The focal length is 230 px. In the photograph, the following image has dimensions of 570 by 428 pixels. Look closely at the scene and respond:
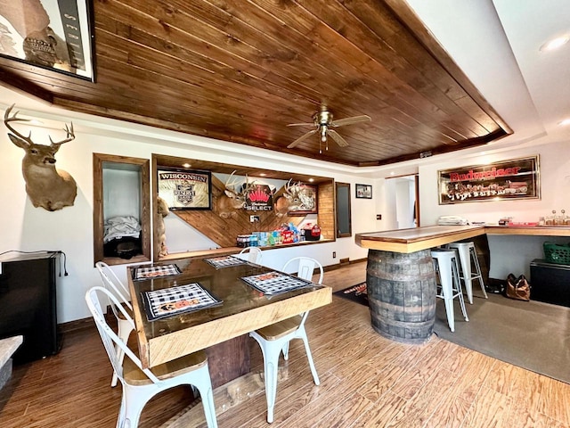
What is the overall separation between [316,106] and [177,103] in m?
1.48

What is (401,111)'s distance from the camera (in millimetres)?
2676

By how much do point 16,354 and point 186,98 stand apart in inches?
110

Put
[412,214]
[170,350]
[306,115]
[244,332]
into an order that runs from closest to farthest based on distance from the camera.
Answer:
[170,350], [244,332], [306,115], [412,214]

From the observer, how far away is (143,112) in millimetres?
2596

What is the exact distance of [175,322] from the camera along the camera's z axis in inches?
39.7

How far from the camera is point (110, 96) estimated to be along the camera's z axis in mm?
2211

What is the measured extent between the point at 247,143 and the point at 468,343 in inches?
142

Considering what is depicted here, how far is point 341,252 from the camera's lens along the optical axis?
558 centimetres

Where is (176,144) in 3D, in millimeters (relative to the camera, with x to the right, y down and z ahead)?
(-1497, -955, 3158)

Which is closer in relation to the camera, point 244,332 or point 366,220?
point 244,332

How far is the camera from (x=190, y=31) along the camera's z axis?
147 centimetres

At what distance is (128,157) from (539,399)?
4.50 meters

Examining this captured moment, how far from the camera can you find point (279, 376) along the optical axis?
1.84m

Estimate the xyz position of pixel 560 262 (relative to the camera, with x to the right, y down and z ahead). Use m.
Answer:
(3.78, 0.67, 3.13)

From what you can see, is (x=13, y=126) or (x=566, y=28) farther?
(x=13, y=126)

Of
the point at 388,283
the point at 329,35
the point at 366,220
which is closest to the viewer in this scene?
the point at 329,35

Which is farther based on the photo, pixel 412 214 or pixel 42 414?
pixel 412 214

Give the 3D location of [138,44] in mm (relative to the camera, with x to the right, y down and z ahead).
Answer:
(-997, -1155, 1554)

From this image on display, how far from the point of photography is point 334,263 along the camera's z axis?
5.39m

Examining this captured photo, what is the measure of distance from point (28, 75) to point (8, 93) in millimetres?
285

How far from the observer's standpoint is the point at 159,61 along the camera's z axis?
1.73 m

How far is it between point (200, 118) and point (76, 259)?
7.24ft
